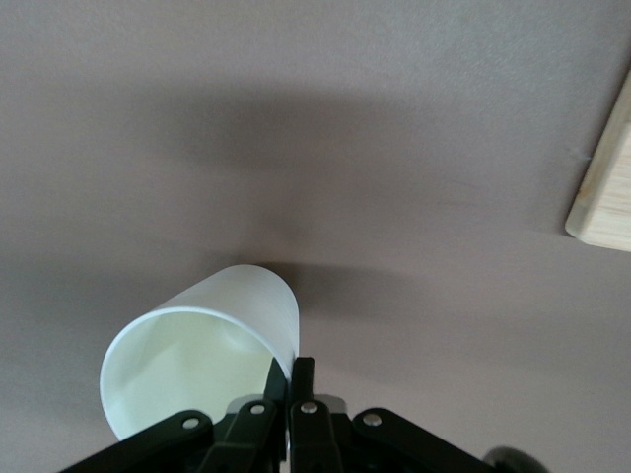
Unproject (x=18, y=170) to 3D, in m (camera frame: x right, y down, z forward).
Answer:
(-0.163, -0.037, 0.205)

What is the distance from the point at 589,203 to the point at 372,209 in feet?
0.32

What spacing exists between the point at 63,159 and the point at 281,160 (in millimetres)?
117

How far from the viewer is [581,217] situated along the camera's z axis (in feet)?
0.57

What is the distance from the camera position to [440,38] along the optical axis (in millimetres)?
162

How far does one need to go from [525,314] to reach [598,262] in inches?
1.74

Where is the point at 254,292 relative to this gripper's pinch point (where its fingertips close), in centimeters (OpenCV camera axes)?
(-1.7, -3.6, 0.2)

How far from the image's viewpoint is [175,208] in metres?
0.20

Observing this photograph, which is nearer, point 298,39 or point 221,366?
point 298,39

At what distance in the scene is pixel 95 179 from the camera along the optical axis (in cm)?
20.3

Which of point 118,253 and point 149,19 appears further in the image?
point 118,253

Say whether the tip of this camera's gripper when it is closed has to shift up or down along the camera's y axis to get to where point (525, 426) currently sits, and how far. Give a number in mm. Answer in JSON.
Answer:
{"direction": "down", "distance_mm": 56}

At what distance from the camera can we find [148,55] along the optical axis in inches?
6.96

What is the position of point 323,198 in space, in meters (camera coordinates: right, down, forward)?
(0.003, -0.020, 0.193)

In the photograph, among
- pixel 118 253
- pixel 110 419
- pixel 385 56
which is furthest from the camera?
pixel 118 253

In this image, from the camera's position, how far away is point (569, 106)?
0.17 meters

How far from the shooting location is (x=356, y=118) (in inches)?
6.99

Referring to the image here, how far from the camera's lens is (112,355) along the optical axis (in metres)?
0.14

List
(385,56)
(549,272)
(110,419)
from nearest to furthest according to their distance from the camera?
(110,419)
(385,56)
(549,272)

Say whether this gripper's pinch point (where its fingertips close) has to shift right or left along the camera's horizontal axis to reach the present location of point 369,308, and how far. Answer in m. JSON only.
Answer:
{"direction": "right", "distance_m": 0.040}

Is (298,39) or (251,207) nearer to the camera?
(298,39)

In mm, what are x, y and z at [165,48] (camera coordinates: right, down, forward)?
(-71, -88, 175)

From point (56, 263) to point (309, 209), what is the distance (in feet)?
0.51

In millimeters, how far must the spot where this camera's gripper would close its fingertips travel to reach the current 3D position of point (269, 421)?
54

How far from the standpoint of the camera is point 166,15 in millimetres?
170

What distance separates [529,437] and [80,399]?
0.30m

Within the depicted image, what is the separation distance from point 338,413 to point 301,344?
0.347 feet
